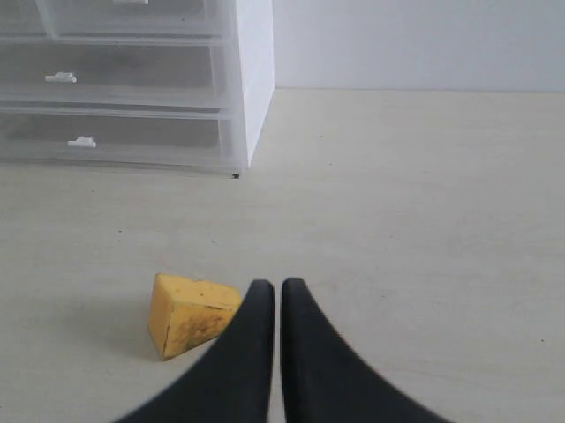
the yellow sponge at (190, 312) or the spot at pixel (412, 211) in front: the yellow sponge at (190, 312)
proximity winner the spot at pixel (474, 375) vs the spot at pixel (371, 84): the spot at pixel (474, 375)
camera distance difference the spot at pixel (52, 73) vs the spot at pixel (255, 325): 34.6 cm
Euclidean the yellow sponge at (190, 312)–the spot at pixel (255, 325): 20.8 cm
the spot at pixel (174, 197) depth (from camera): 44.8 cm
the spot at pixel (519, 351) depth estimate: 29.1 cm
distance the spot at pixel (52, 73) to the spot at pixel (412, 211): 37.9 cm
